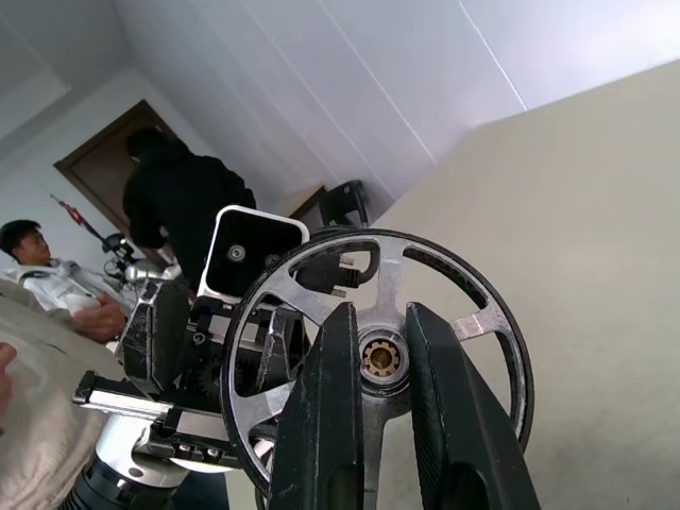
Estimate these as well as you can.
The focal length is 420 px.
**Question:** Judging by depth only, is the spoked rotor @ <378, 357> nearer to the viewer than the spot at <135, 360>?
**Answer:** yes

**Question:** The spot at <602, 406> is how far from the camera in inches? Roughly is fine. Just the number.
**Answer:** 10

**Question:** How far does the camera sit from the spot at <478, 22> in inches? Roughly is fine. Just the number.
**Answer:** 31

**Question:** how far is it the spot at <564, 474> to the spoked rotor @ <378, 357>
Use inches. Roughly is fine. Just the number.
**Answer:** 8

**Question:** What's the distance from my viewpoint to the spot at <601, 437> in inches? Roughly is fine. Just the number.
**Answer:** 9

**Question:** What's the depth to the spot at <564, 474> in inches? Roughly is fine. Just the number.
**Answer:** 9

